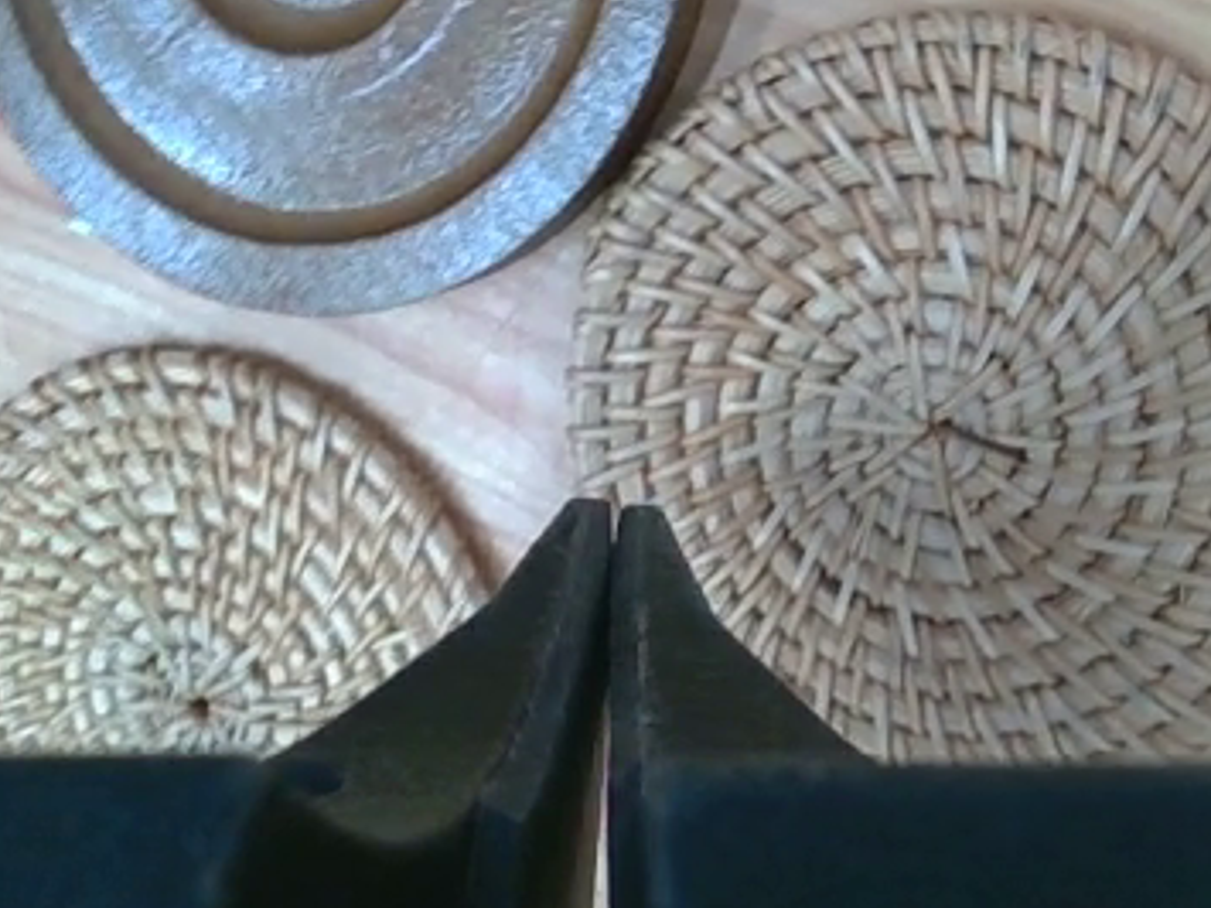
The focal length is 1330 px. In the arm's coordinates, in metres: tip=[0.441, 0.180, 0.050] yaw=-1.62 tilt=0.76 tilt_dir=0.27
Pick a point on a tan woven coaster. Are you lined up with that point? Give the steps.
Tan woven coaster: pixel (970, 339)
Where the gripper would land, going straight down: (682, 477)
Error right in the picture ≈ 0.037 m
Error up in the picture ≈ 0.021 m
Picture right, in the arm's axes = (cos(yaw), sin(yaw)) = (cos(-1.62), sin(-1.62)) = (-0.049, -0.999)
Picture up, in the arm's axes = (-sin(yaw), cos(yaw)) = (0.999, -0.049)
Move = error right × picture right + error up × picture up = 0.037 × (-0.049, -0.999) + 0.021 × (0.999, -0.049) = (0.019, -0.038) m
New position = tip + move = (0.441, 0.180) + (0.019, -0.038) = (0.460, 0.142) m
Length of the move = √(0.019² + (-0.038)²) = 0.042 m
Lined up (within 0.02 m)? 0.042 ≥ 0.02, so no
